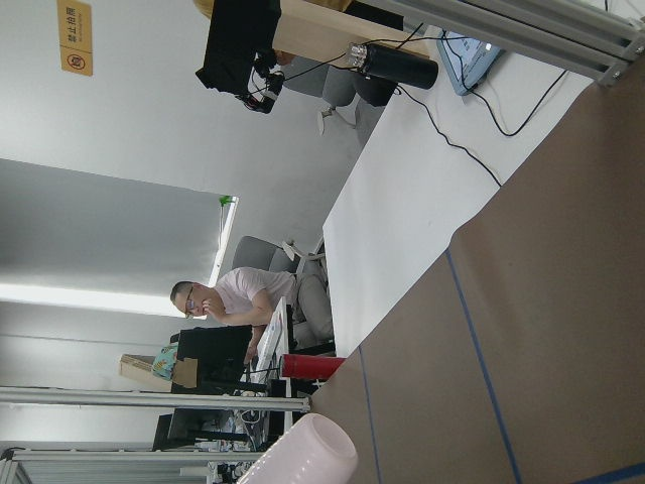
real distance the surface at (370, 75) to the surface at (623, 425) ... 90.7 cm
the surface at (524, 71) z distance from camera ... 84.6 cm
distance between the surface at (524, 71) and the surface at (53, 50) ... 245.3 cm
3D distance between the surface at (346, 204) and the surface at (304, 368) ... 59.6 cm
